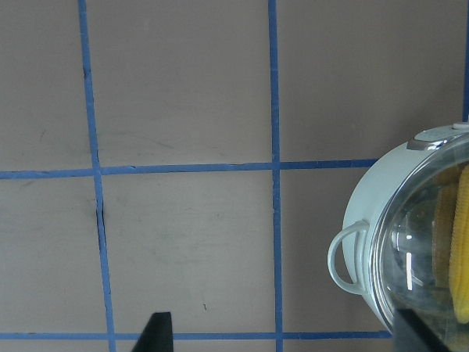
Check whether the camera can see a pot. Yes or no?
Yes
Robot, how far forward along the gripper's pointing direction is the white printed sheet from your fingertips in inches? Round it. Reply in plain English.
I don't see a white printed sheet.
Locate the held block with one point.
This photo doesn't show any held block.
